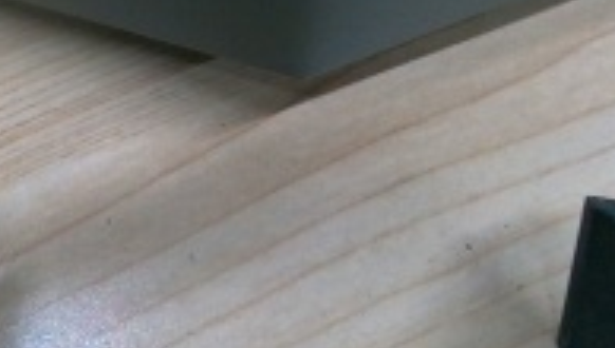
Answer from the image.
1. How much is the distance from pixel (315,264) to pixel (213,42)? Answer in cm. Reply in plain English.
The actual distance between pixel (315,264) and pixel (213,42) is close to 4.8 centimetres.
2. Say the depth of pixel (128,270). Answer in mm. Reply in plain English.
From the viewpoint of this photo, pixel (128,270) is 128 millimetres away.
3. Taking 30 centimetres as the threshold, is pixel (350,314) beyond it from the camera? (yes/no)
no
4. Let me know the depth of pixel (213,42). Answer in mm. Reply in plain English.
The camera sees pixel (213,42) at a depth of 122 millimetres.
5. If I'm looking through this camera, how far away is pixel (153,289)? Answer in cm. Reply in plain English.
Pixel (153,289) sits 12.7 centimetres from the camera.
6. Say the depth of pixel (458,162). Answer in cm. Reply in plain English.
The range from the camera to pixel (458,162) is 15.6 centimetres.
